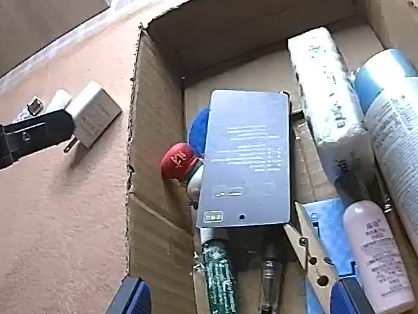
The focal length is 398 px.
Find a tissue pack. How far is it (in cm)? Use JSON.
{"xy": [327, 96], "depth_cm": 18.7}
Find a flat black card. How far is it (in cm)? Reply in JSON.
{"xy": [247, 159], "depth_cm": 22.6}
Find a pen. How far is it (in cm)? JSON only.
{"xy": [270, 284], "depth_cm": 19.8}
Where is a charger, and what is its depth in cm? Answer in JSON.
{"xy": [92, 114], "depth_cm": 31.9}
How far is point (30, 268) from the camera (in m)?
0.295
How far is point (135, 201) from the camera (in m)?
0.199
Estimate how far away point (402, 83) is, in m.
0.193
